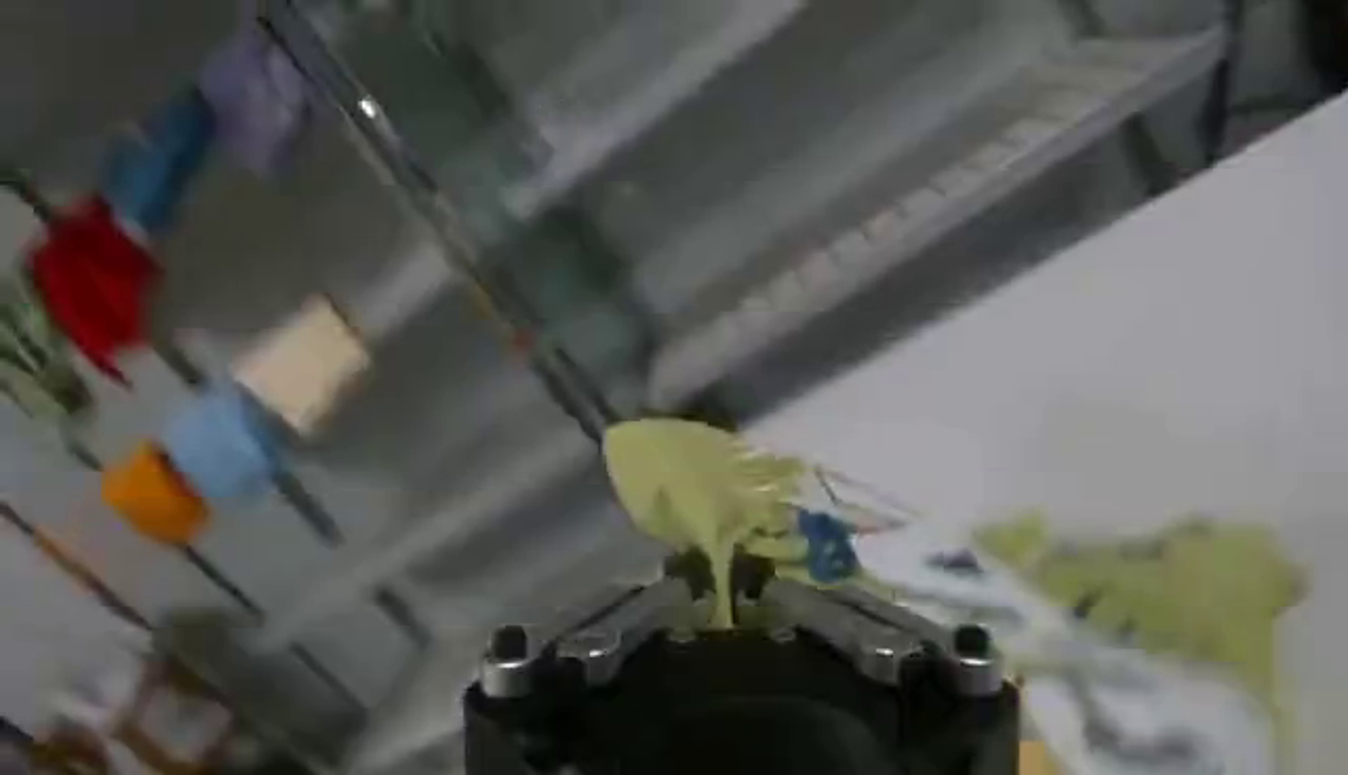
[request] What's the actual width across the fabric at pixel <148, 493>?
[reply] I'd say 0.19 m.
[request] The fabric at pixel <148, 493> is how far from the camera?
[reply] Its depth is about 1.27 m.
